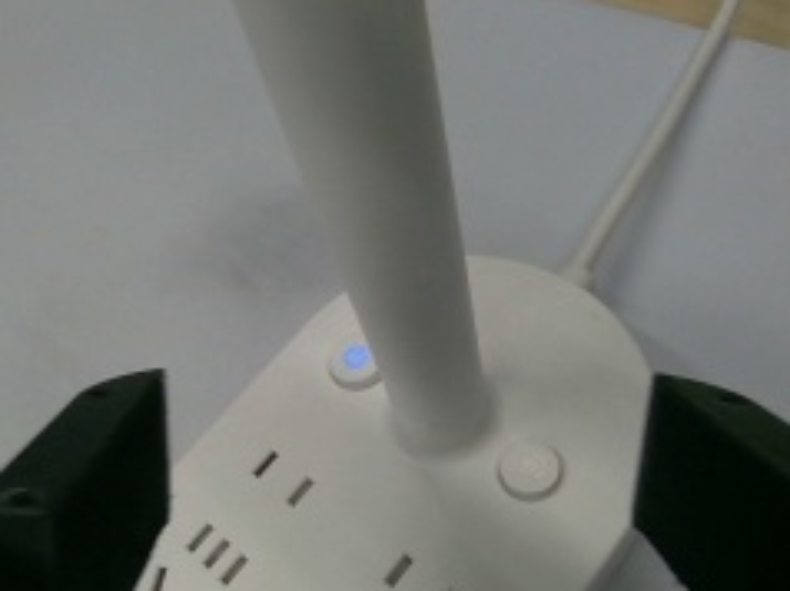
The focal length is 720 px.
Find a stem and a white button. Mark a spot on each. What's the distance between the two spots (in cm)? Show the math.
Stem: pixel (376, 177), depth ≈ 9.9 cm
White button: pixel (529, 469), depth ≈ 16.3 cm
Offset across the image ≈ 6.3 cm
Depth offset = 16.3 - 9.9 = 6.4 cm
Distance = √(offset across the image² + depth offset²) = √(6.3² + 6.4²) = 9.0 cm
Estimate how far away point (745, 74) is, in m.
0.25
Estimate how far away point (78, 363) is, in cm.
25.7
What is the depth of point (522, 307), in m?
0.19
